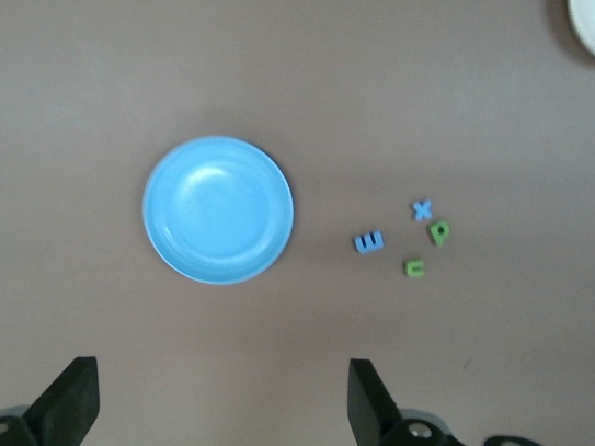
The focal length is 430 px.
### For the fingers to point straight at the blue plate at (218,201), how much horizontal and vertical travel is needed? No need to be exact. Use a full sentence.
Depth aside, aligning with the blue plate needs a move of 3cm left and 5cm up.

### How far away from the viewer does the blue plate sit? No need to be exact. Use a full sentence.
The distance between the lens and the blue plate is 59cm.

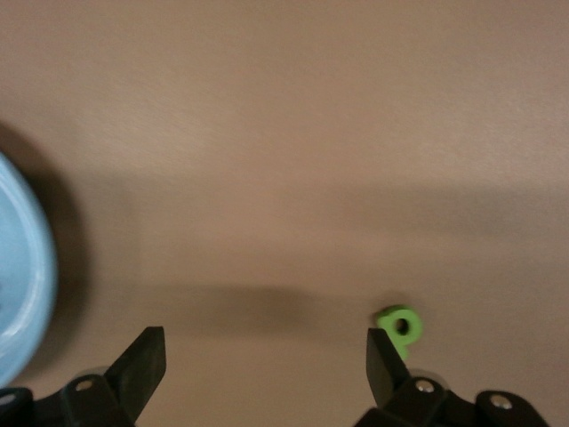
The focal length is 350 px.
### How far away from the viewer does the blue plate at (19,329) sit? No need to be exact. Use a full sentence.
The distance between the lens and the blue plate is 22cm.

